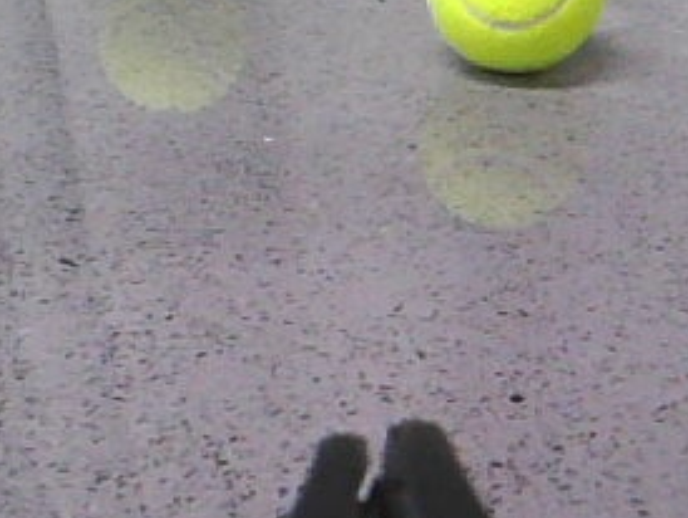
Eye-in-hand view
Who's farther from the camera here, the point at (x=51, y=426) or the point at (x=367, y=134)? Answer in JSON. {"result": "point at (x=367, y=134)"}
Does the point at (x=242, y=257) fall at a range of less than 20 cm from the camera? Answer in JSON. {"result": false}
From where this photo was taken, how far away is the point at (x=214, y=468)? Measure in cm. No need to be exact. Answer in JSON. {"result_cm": 26}
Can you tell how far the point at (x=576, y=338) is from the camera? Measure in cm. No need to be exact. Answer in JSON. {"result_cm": 30}
